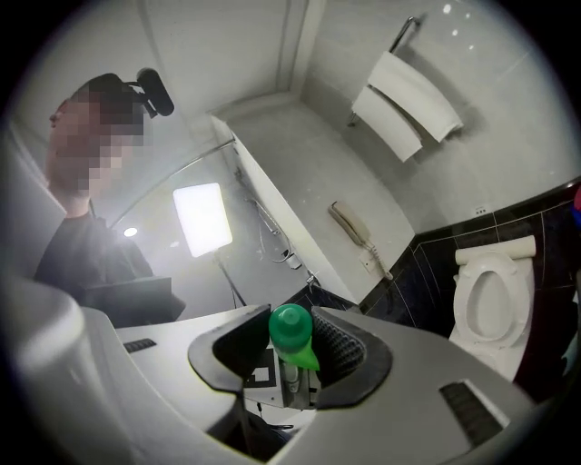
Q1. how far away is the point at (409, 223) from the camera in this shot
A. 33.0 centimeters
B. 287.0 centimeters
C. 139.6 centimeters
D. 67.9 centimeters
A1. D. 67.9 centimeters

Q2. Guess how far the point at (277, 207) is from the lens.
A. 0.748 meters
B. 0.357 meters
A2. A. 0.748 meters

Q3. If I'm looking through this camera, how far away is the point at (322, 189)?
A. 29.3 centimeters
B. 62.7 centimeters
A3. B. 62.7 centimeters

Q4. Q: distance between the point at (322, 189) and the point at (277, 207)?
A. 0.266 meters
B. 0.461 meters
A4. A. 0.266 meters

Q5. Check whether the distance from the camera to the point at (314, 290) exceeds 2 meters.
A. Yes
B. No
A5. B. No

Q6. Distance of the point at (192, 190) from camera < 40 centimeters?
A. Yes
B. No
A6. B. No

